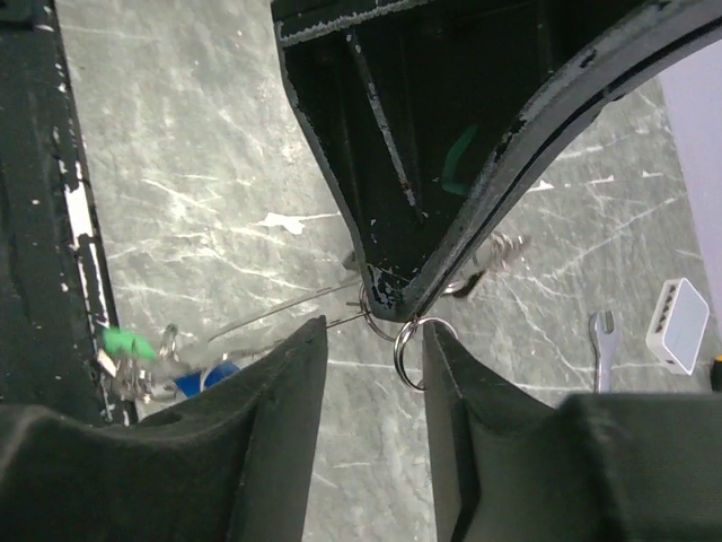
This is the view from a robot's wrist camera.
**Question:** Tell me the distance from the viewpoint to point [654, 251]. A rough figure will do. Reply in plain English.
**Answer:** From where the picture was taken, point [654, 251] is about 59 cm away.

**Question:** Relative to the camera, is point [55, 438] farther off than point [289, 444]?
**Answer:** No

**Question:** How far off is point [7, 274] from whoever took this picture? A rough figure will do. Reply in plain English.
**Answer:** Relative to the camera, point [7, 274] sits at a depth of 30 cm.

